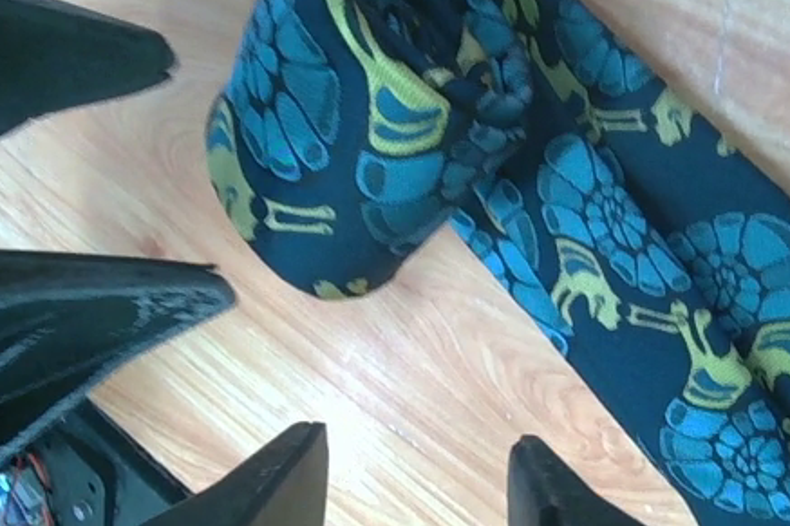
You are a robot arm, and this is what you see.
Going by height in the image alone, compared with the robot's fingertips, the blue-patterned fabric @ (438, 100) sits higher.
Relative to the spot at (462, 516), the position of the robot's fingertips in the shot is higher.
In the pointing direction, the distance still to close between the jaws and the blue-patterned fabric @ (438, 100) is 4.6 cm.
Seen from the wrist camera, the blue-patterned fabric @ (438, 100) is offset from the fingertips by 0.5 cm to the right.
